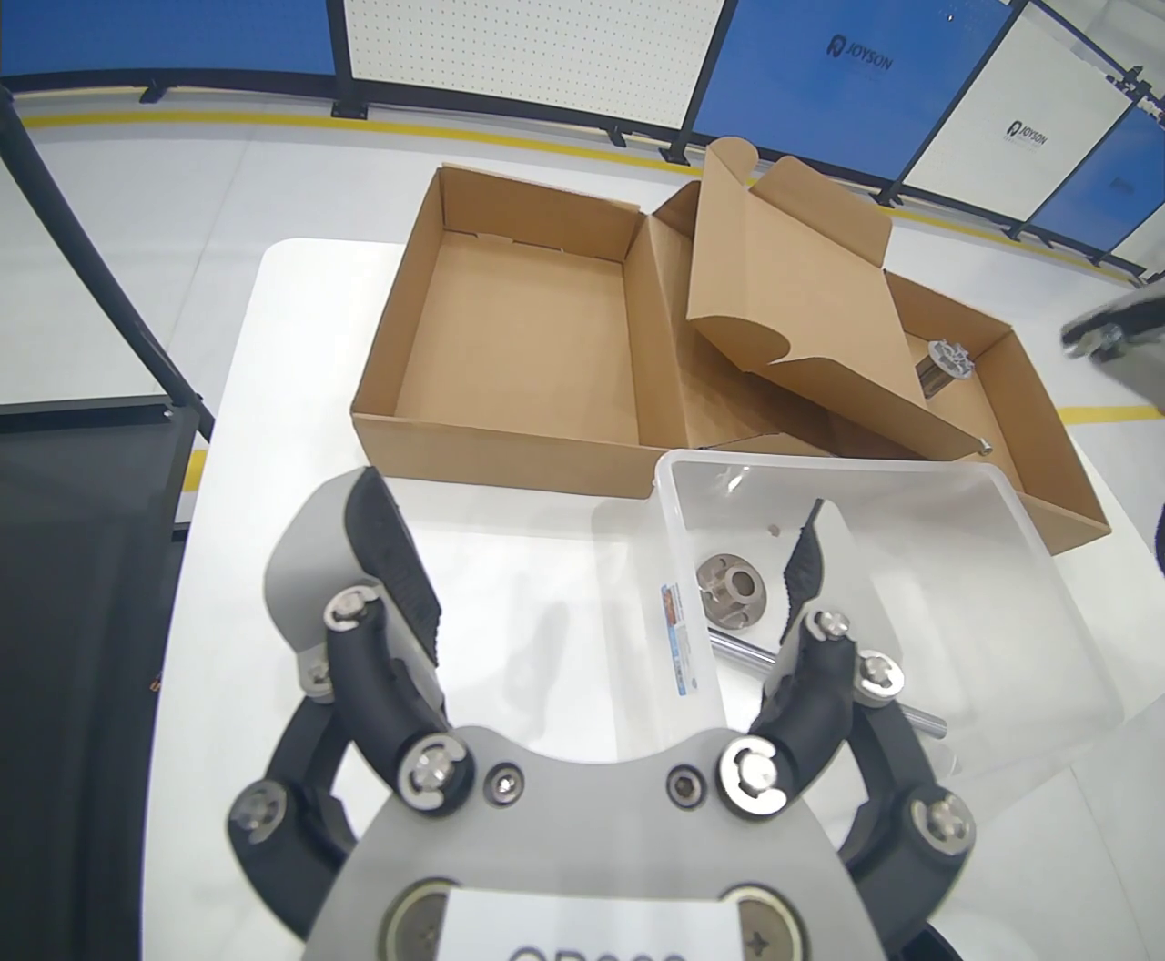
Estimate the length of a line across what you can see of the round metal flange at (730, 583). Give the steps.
Real size ≈ 5.7 cm
Edges: (723, 553), (743, 630)
Size in the image = √((743 − 723)² + (630 − 553)²) = 80 px
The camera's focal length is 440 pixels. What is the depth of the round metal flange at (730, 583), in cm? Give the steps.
Distance from the camera = focal length × real size ÷ size in the image = 440 × 5.7 ÷ 80 = 31.4 cm
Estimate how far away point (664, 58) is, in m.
1.596
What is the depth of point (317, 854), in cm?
6.4
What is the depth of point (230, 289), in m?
1.150
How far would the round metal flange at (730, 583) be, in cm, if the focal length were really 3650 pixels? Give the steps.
Distance from the camera = focal length × real size ÷ size in the image = 3650 × 5.7 ÷ 80 = 260.1 cm
